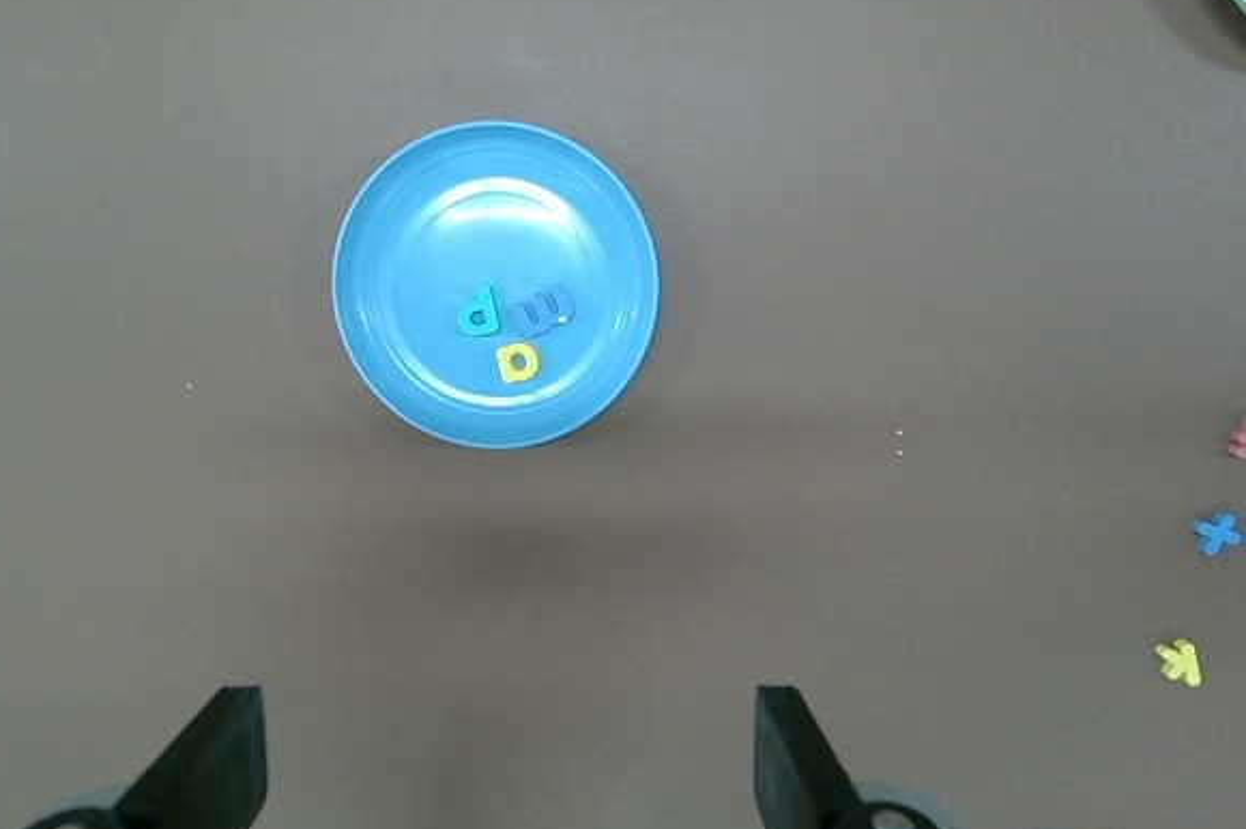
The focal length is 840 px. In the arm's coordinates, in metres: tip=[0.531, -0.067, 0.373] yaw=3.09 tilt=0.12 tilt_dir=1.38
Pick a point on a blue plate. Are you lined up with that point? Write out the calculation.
Blue plate: at (419, 228)
Spot straight below the gripper: (558, 365)
Error right in the picture ≈ -0.084 m
Error up in the picture ≈ 0.087 m
Picture right, in the arm's axes = (cos(yaw), sin(yaw)) = (cos(3.09), sin(3.09)) = (-0.999, 0.052)
Picture up, in the arm's axes = (-sin(yaw), cos(yaw)) = (-0.052, -0.999)
Move = error right × picture right + error up × picture up = -0.084 × (-0.999, 0.052) + 0.087 × (-0.052, -0.999) = (0.079, -0.091) m
Target = tip + move = (0.531, -0.067) + (0.079, -0.091) = (0.610, -0.158) m
Distance to move = √(0.079² + (-0.091)²) = 0.121 m
Lined up (within 0.02 m)? 0.121 ≥ 0.02, so no
